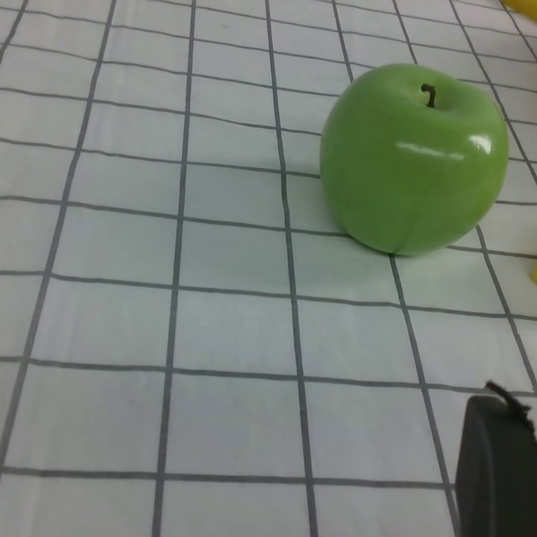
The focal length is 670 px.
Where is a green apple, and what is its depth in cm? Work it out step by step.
Location: (414, 144)
Endpoints: (381, 250), (440, 73)
Span in pixels = sqrt((440 - 381)^2 + (250 - 73)^2) = 187 px
Actual span ≈ 7.7 cm
Depth = focal length * actual span / span in pixels = 670 * 7.7 / 187 = 27.6 cm
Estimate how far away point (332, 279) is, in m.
0.279
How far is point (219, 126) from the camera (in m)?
0.337
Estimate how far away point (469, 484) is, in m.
0.107
